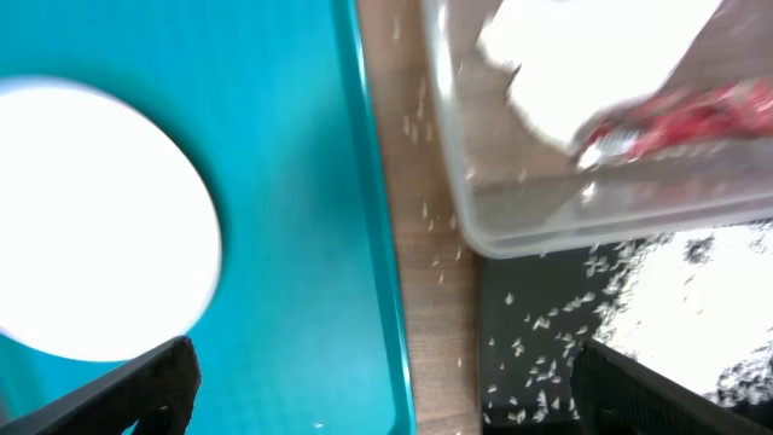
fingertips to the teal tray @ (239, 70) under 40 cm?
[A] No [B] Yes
[B]
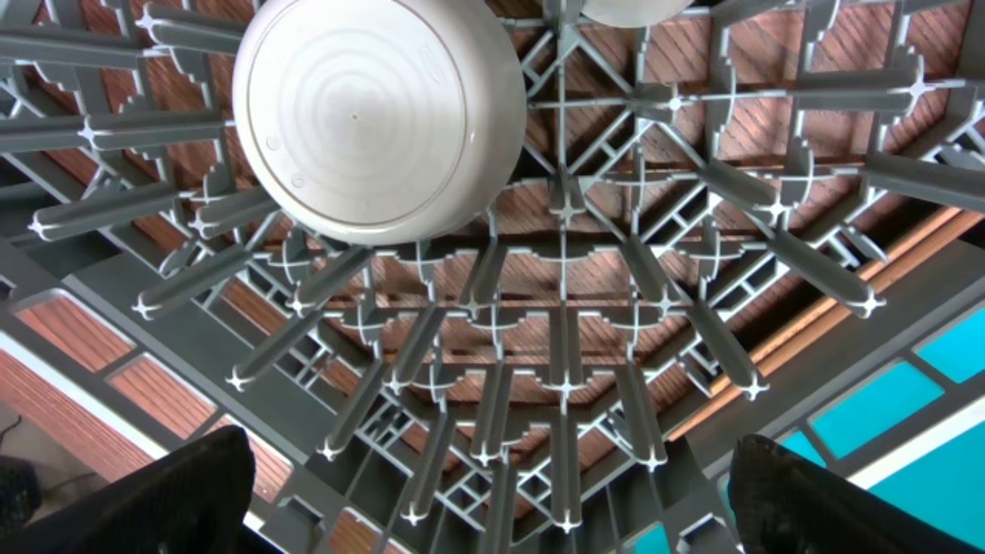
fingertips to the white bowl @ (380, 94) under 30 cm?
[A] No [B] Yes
[B]
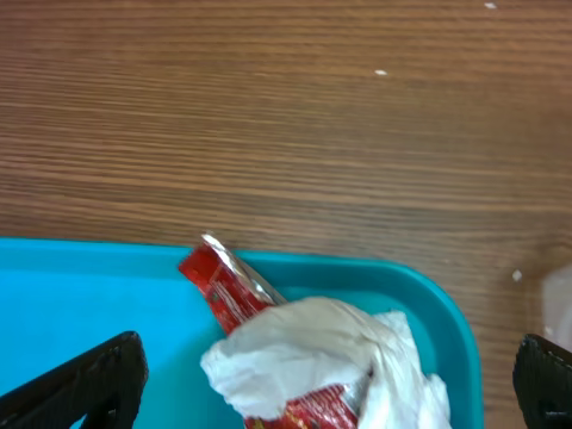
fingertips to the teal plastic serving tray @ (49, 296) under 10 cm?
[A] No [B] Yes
[A]
